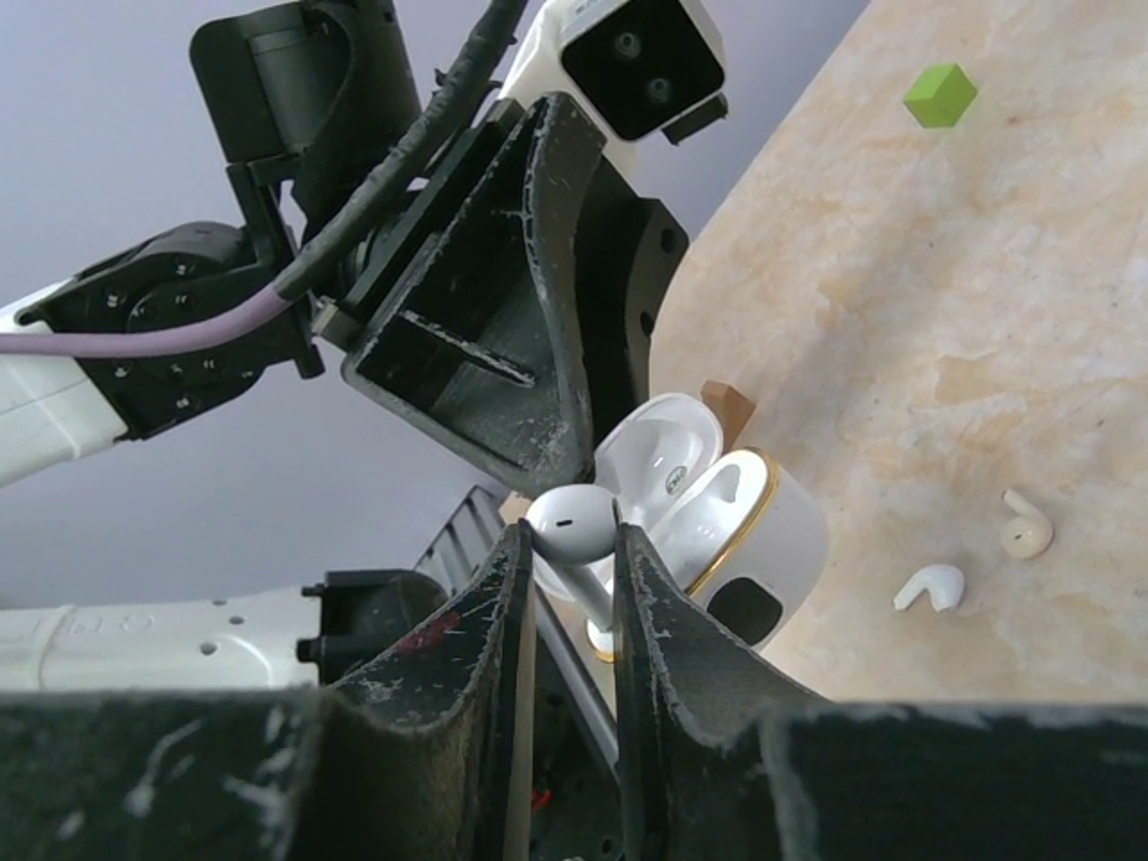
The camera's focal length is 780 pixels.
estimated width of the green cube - 1.3 in
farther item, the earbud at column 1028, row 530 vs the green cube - the green cube
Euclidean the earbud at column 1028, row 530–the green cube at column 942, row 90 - 11.5 in
